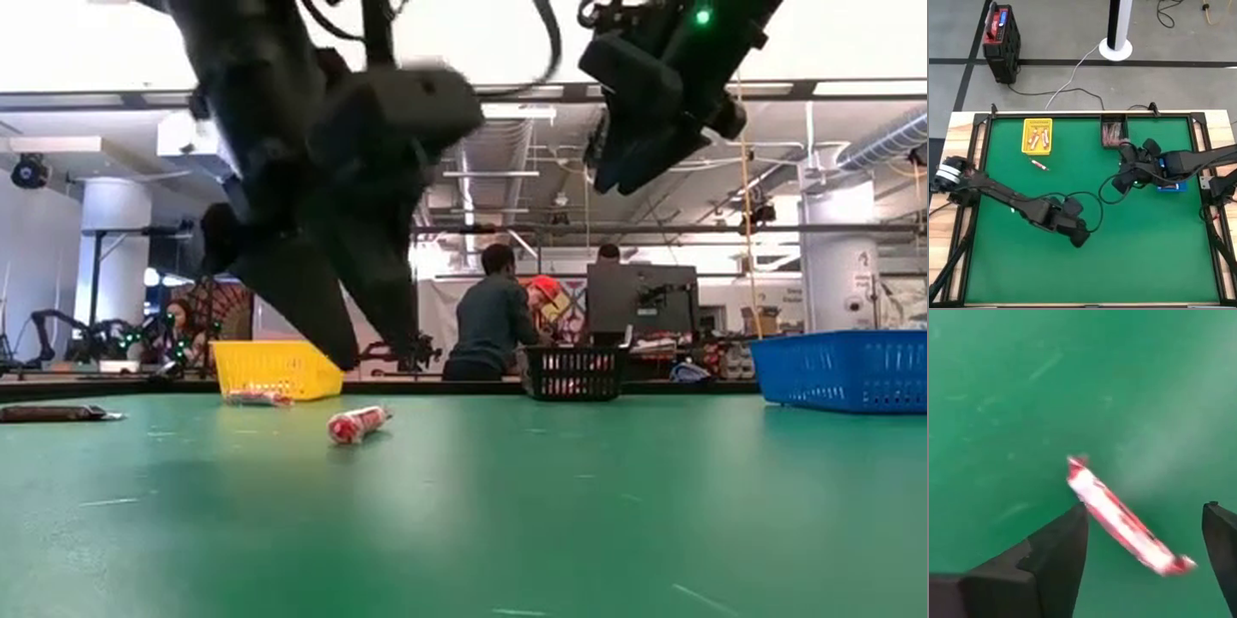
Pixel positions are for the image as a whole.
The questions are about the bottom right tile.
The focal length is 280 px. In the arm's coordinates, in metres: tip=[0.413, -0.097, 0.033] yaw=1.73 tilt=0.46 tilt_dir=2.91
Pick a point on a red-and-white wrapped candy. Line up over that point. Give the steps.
Red-and-white wrapped candy: at (1123, 518)
Where the gripper would land: (1132, 510)
Gap right in the image: about -0.006 m
Gap up in the image: about -0.003 m
Image right, in the arm's axes = (cos(yaw), sin(yaw)) = (cos(1.73), sin(1.73)) = (-0.159, 0.987)
Image up, in the arm's axes = (-sin(yaw), cos(yaw)) = (-0.987, -0.159)
Move = gap right * image right + gap up * image up = -0.006 * (-0.159, 0.987) + (-0.003) * (-0.987, -0.159) = (0.004, -0.005) m
New position = tip + move = (0.413, -0.097) + (0.004, -0.005) = (0.417, -0.102) m
Distance to move = sqrt(0.004^2 + (-0.005)^2) = 0.006 m
Lined up before moving (within 0.02 m)? 0.006 < 0.02, so yes
